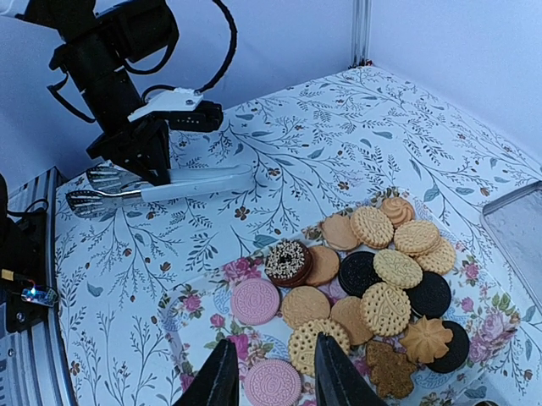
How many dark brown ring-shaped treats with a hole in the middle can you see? You can see one dark brown ring-shaped treat.
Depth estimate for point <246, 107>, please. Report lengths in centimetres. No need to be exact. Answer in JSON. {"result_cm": 49}
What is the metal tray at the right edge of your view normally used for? It is normally used for holding or carrying things such as food.
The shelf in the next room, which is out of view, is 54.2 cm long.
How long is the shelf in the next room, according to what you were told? 54.2 cm
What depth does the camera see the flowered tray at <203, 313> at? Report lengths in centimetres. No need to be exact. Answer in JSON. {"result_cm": 25}
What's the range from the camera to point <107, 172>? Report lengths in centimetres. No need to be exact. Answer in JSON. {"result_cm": 33}
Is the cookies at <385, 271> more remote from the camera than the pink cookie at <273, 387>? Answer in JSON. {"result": true}
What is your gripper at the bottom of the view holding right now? Nothing
